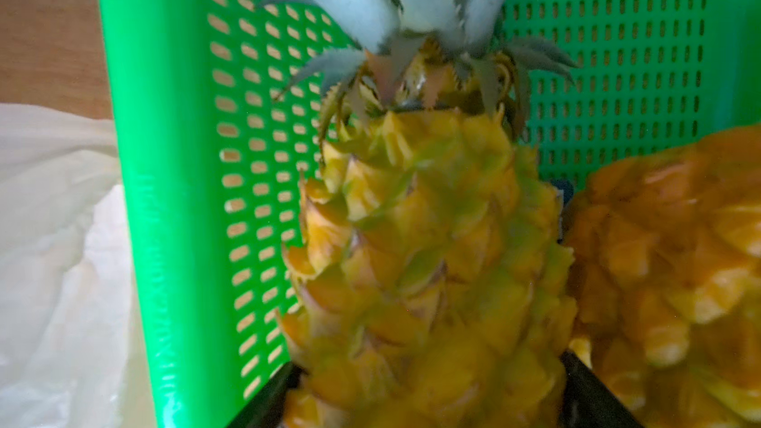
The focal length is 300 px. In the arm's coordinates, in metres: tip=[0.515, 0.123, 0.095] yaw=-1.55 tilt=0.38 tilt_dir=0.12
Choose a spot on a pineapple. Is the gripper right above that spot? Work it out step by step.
Pineapple: at (708, 236)
Spot straight below the gripper: (426, 283)
Gap right in the picture ~ 0.073 m
Gap up in the picture ~ 0.043 m
Picture right, in the arm's axes = (cos(yaw), sin(yaw)) = (cos(-1.55), sin(-1.55)) = (0.021, -1.000)
Picture up, in the arm's axes = (-sin(yaw), cos(yaw)) = (1.000, 0.021)
Move = gap right * picture right + gap up * picture up = 0.073 * (0.021, -1.000) + 0.043 * (1.000, 0.021) = (0.045, -0.072) m
New position = tip + move = (0.515, 0.123) + (0.045, -0.072) = (0.560, 0.051) m
Distance to move = sqrt(0.045**2 + (-0.072)**2) = 0.085 m
Lined up (within 0.02 m)? 0.085 >= 0.02, so no
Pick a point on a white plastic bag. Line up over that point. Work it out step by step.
White plastic bag: at (64, 390)
Spot straight below the gripper: (426, 283)
Gap right in the picture ~ -0.238 m
Gap up in the picture ~ -0.075 m
Picture right, in the arm's axes = (cos(yaw), sin(yaw)) = (cos(-1.55), sin(-1.55)) = (0.021, -1.000)
Picture up, in the arm's axes = (-sin(yaw), cos(yaw)) = (1.000, 0.021)
Move = gap right * picture right + gap up * picture up = -0.238 * (0.021, -1.000) + (-0.075) * (1.000, 0.021) = (-0.080, 0.236) m
New position = tip + move = (0.515, 0.123) + (-0.080, 0.236) = (0.435, 0.359) m
Distance to move = sqrt((-0.080)**2 + 0.236**2) = 0.249 m
Lined up to begin with (within 0.02 m)? 0.249 >= 0.02, so no
